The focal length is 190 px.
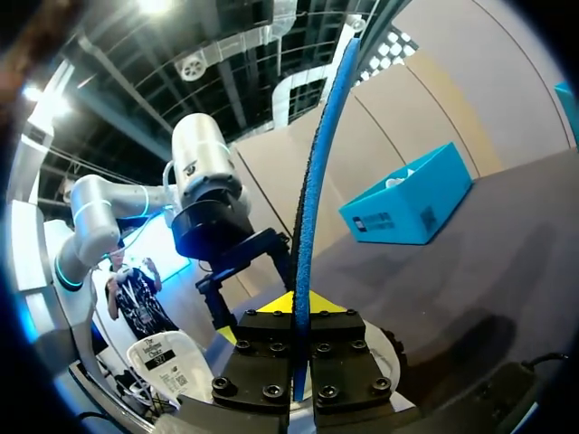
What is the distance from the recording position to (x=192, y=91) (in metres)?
3.293

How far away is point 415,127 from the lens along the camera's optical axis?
1.559 m

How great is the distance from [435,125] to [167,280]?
3.264 metres

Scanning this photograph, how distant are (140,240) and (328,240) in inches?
78.96

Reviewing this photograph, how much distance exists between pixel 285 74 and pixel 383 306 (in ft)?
18.621

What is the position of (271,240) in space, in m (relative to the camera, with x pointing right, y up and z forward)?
(-0.033, -0.019, 0.203)

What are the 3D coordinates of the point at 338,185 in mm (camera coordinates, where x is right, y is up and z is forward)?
(365, 368, 1869)

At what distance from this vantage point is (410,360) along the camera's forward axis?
13.8 centimetres

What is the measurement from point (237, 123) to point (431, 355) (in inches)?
252.26

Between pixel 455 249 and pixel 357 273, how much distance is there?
244 mm

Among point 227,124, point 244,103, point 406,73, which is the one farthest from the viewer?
point 227,124

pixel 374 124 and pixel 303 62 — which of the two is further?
pixel 303 62

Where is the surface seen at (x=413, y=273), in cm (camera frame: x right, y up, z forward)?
(19.5, -9.0, 28.4)

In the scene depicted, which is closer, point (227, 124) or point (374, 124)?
point (374, 124)

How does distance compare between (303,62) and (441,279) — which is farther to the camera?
(303,62)

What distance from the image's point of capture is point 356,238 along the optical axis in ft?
2.192

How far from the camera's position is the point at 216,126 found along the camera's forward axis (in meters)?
0.296

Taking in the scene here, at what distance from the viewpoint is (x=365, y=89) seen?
162.3 cm

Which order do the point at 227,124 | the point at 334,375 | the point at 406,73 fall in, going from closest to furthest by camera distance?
the point at 334,375 < the point at 406,73 < the point at 227,124

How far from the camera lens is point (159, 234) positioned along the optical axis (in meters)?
1.620

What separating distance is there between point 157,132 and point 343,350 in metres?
5.682

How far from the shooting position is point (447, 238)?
0.969 ft

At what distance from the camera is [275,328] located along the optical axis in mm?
69
